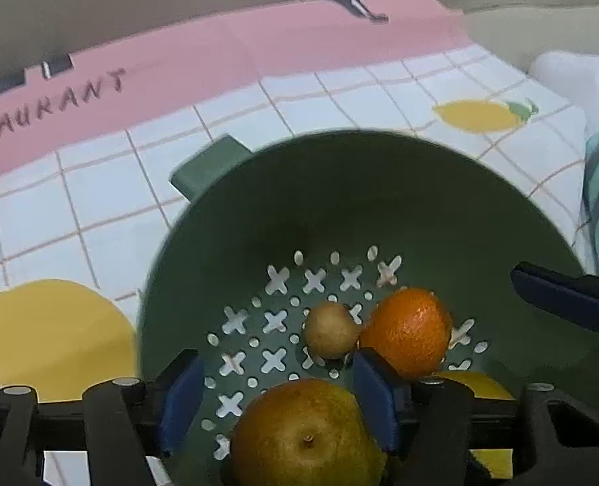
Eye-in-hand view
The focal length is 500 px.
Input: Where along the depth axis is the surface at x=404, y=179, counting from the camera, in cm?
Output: 24
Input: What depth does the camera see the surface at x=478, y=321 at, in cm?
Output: 26
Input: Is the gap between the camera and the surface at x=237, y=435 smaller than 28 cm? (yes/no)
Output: Yes.
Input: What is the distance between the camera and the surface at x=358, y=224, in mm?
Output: 258
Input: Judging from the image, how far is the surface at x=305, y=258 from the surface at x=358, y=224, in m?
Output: 0.03
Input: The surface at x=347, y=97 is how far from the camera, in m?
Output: 0.35
